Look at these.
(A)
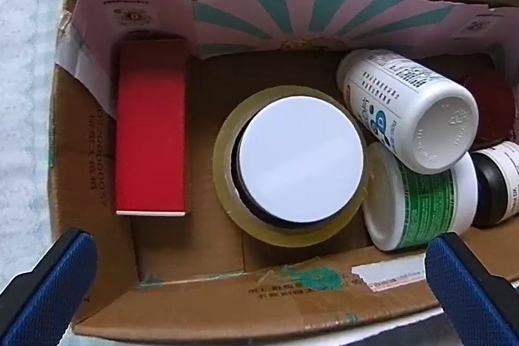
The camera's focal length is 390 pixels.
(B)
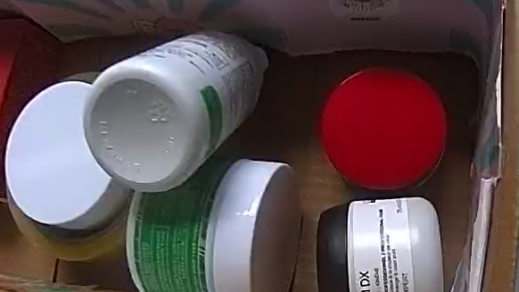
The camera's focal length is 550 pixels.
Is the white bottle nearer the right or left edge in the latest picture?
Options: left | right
left
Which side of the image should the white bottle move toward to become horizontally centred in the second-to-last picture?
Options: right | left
left
